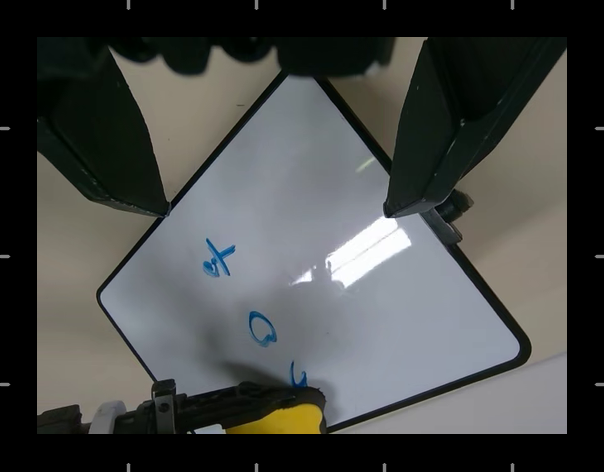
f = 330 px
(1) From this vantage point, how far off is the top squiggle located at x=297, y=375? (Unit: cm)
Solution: 21.4 cm.
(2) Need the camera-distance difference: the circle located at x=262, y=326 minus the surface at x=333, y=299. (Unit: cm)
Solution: 2.9 cm.
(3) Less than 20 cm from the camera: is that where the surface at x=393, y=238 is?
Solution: Yes.
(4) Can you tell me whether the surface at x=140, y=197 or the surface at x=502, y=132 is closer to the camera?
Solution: The surface at x=502, y=132.
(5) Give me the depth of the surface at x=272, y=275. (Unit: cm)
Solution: 20.2 cm.
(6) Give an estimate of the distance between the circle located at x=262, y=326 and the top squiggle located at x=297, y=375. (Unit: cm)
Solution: 3.9 cm.
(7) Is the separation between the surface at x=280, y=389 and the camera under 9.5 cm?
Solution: No.
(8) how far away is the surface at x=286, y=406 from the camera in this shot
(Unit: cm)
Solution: 20.3 cm.
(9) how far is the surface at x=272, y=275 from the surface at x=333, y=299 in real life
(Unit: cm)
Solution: 4.1 cm.
